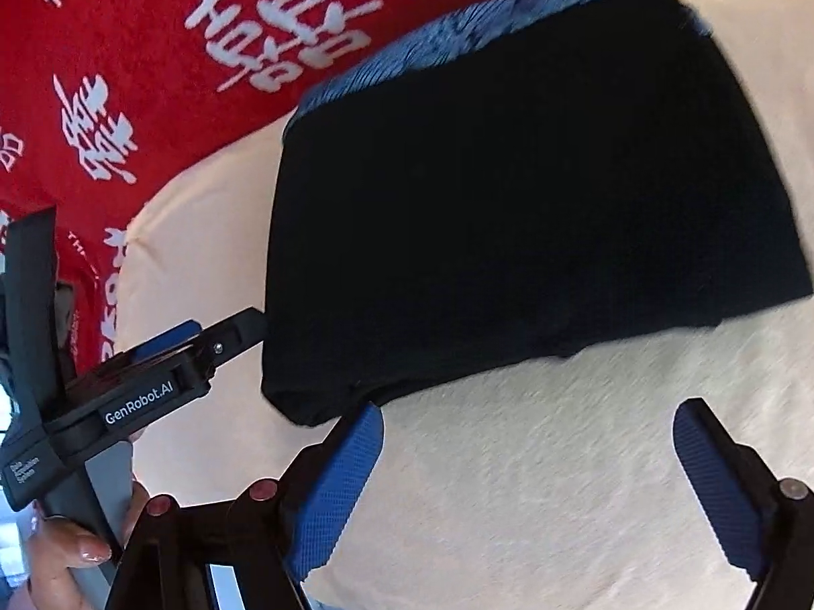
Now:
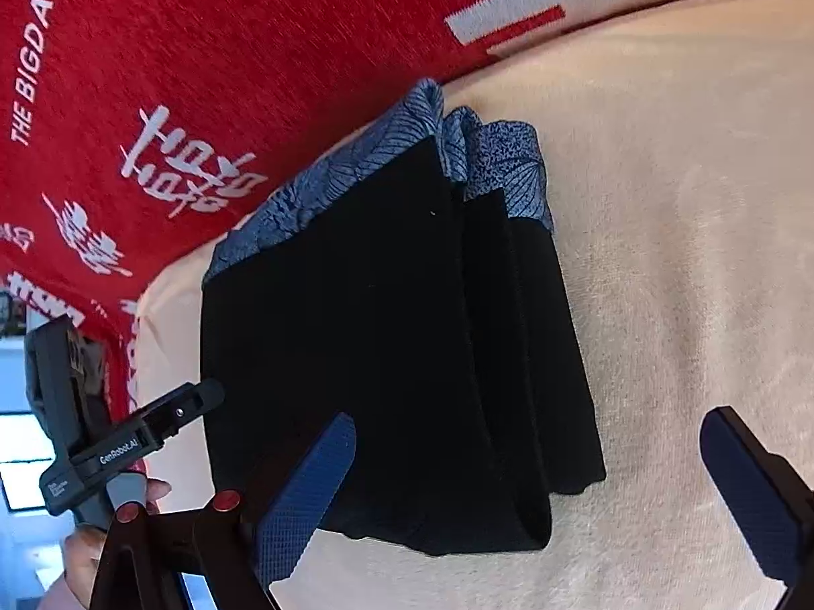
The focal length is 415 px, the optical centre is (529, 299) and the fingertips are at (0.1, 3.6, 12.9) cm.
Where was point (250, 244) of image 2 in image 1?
[391, 65]
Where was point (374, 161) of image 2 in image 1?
out of view
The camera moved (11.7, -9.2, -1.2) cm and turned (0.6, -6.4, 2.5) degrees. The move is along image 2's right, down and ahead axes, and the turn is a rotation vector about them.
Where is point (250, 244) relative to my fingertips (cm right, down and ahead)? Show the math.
Same point in image 1: (391, 65)
Lens distortion: too large to triangulate
Depth: about 22.1 cm
Right of the camera: about -17.9 cm
Down from the camera: about -3.6 cm
From the fingertips = (right, down, depth) - fingertips = (-17.9, -3.6, 22.1) - (0.1, 3.6, 12.9) = (-18.0, -7.2, 9.2) cm
Between the fingers? no
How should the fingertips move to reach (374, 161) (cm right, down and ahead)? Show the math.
Same point in image 1: out of view, so can't triangulate
Depth: about 17.3 cm
Right of the camera: about -7.1 cm
Down from the camera: about -6.3 cm
From the fingertips = (right, down, depth) - fingertips = (-7.1, -6.3, 17.3) - (0.1, 3.6, 12.9) = (-7.2, -9.9, 4.4) cm
Between the fingers? no
